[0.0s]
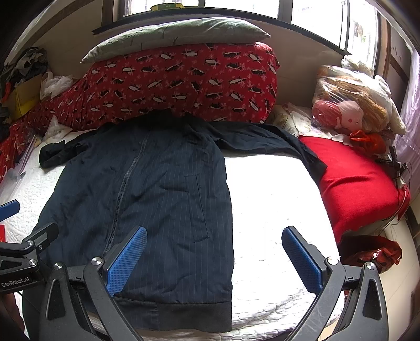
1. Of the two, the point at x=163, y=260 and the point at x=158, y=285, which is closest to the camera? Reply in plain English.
The point at x=158, y=285 sits closer.
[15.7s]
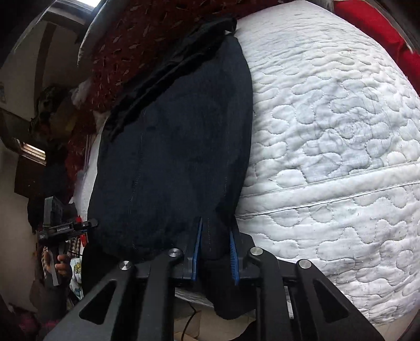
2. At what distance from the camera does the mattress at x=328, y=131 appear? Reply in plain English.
I'd estimate 11.5 centimeters.
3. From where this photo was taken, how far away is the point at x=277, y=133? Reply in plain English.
About 14.6 centimeters.
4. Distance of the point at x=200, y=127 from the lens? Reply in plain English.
It's about 19.2 centimeters away.
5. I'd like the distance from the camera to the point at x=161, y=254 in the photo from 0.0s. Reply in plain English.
Roughly 24.6 centimeters.
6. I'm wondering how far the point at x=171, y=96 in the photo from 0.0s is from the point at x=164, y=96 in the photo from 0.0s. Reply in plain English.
That's roughly 3.2 centimeters.
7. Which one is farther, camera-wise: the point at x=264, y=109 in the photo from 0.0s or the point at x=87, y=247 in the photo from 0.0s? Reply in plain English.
That's the point at x=264, y=109 in the photo from 0.0s.
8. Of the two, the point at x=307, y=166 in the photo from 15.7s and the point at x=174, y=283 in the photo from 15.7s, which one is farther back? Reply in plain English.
The point at x=307, y=166 in the photo from 15.7s is further.
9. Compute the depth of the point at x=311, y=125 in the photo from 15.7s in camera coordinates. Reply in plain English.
12.6 centimeters, roughly.
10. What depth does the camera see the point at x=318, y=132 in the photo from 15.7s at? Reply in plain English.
It's roughly 12.1 centimeters from the lens.
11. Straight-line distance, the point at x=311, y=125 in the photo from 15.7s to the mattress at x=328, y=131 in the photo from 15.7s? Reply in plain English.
Straight line: 1.8 centimeters.
